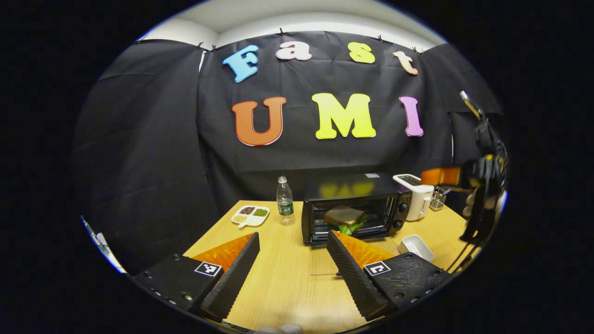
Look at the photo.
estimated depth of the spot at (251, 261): 4.1 in
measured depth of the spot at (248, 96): 29.2 in
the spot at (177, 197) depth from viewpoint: 22.7 in
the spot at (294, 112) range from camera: 29.6 in
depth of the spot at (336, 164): 29.7 in
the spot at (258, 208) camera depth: 25.5 in
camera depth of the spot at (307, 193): 16.7 in
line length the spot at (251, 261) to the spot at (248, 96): 35.1 in
